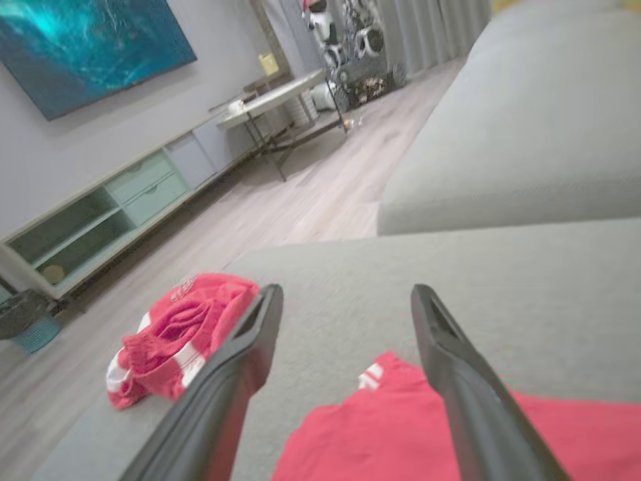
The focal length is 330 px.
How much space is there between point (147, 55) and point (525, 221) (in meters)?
2.711

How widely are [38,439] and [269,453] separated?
1284mm

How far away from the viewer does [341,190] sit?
5.419 ft

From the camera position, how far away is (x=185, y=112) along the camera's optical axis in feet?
8.732

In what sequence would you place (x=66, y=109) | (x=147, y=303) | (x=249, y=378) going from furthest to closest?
1. (x=66, y=109)
2. (x=147, y=303)
3. (x=249, y=378)

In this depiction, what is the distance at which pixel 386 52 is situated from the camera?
3.252m

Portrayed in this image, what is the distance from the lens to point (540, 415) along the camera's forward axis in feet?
0.513

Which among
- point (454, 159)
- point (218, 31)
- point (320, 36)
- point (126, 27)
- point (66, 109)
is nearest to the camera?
point (454, 159)

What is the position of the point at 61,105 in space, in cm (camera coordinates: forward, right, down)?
(197.2, -146.5, -75.9)

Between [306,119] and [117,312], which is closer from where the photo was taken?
[117,312]

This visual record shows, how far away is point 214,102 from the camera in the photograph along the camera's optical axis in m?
2.877

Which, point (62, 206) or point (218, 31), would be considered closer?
point (62, 206)

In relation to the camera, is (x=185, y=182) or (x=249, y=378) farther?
(x=185, y=182)

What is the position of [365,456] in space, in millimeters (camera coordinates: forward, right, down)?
(180, 26, 125)

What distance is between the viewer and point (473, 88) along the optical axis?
2.838 feet

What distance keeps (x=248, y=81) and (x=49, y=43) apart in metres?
1.553

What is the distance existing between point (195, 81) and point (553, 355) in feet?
10.111

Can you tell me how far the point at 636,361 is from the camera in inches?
7.15

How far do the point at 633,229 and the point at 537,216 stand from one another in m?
0.180

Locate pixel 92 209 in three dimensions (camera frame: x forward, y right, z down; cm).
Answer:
(200.3, -132.5, -17.8)

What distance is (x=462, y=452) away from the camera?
2.52 inches

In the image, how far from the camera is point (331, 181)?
1822 mm

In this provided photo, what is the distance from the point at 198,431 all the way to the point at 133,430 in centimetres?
37.3
